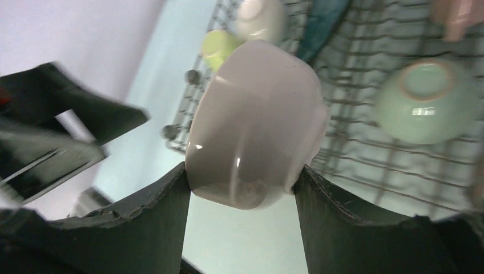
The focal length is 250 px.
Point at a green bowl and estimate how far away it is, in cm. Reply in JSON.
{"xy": [424, 103], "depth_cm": 28.1}
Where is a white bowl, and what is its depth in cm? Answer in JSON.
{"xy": [257, 126], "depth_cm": 11.5}
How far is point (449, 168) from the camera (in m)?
0.303
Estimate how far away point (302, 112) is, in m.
0.121
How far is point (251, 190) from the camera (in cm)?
12.3
